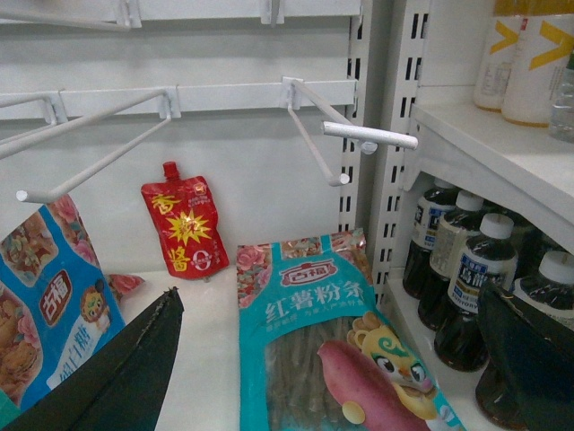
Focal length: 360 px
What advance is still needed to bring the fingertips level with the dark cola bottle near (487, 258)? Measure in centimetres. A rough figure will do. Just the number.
23
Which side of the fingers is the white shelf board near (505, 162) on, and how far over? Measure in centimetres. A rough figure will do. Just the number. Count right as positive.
17
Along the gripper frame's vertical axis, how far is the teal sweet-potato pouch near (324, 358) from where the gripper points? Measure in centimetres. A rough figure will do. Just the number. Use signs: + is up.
-23
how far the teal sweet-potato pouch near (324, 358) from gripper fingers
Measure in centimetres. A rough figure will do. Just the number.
28
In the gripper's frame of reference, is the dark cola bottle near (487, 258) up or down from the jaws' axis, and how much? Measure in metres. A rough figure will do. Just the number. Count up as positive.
-0.16
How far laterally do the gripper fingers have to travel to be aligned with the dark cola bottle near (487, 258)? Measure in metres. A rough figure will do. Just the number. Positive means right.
0.20
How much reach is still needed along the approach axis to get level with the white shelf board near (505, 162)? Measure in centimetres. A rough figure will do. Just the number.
20
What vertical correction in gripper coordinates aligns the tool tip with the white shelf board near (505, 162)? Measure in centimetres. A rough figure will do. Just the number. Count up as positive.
-4
